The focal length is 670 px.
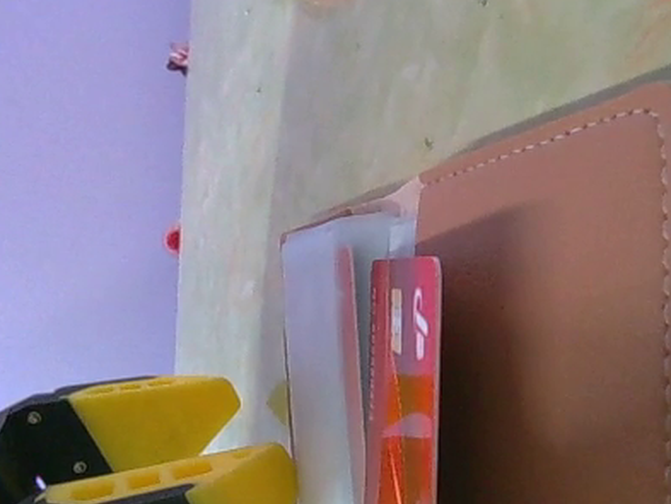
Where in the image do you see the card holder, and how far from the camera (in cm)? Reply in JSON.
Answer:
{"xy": [567, 352], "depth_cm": 8.4}

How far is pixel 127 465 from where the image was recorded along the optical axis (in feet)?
0.892

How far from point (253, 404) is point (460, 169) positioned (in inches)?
7.95

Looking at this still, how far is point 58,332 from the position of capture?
0.642 metres

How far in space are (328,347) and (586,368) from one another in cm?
8.2

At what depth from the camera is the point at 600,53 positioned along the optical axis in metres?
0.091

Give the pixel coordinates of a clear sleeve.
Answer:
(323, 388)

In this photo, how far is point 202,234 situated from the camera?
464 millimetres

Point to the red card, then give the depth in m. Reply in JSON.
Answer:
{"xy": [402, 388], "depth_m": 0.103}

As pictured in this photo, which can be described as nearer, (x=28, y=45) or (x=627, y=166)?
(x=627, y=166)

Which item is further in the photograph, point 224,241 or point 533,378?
point 224,241

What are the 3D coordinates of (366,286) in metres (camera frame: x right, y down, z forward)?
(0.007, 0.007, 0.142)

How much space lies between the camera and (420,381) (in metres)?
0.097

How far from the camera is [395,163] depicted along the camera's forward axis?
0.521ft

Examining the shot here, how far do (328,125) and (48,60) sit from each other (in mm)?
523

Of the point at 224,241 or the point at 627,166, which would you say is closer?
the point at 627,166

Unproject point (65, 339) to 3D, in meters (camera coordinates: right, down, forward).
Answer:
(-0.247, 0.082, 0.643)

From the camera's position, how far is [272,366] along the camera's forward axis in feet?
0.865

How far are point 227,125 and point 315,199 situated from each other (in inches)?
7.19

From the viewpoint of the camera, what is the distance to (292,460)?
0.625ft
